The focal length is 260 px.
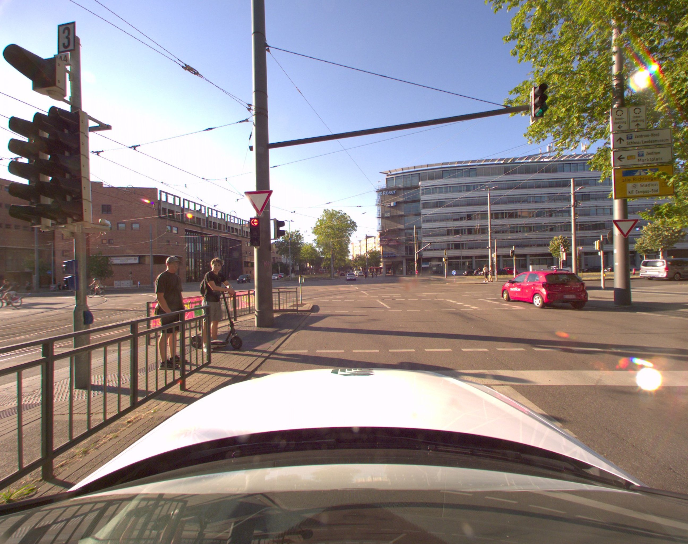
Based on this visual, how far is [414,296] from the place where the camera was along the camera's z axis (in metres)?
15.6

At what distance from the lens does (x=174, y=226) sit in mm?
58089

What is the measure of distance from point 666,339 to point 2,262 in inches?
3484

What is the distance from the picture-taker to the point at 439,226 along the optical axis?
59.3m

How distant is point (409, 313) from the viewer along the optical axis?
9254 mm

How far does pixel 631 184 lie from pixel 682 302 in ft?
15.7

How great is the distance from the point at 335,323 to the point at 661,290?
63.5ft

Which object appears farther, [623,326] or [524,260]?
[524,260]

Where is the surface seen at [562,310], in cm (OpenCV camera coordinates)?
(785, 145, 948)

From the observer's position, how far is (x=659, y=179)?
989cm

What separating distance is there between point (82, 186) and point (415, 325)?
704 centimetres

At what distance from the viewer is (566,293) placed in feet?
31.2

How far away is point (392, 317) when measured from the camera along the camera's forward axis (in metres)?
8.54

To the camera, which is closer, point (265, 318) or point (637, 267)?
point (265, 318)

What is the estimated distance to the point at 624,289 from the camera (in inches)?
630

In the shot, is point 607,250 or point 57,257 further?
point 607,250

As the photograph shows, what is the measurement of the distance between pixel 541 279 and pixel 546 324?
388 cm

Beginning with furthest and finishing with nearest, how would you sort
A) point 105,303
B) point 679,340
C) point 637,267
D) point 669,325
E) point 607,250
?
point 607,250 → point 637,267 → point 105,303 → point 669,325 → point 679,340

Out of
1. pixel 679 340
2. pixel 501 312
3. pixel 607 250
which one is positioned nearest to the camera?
pixel 679 340

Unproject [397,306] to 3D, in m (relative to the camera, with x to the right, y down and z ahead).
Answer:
(2.13, 1.57, 11.26)

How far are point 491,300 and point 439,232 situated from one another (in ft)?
162

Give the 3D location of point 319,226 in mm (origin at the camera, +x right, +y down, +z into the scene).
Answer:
(-7939, -11951, 71126)

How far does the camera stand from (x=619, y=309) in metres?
9.53
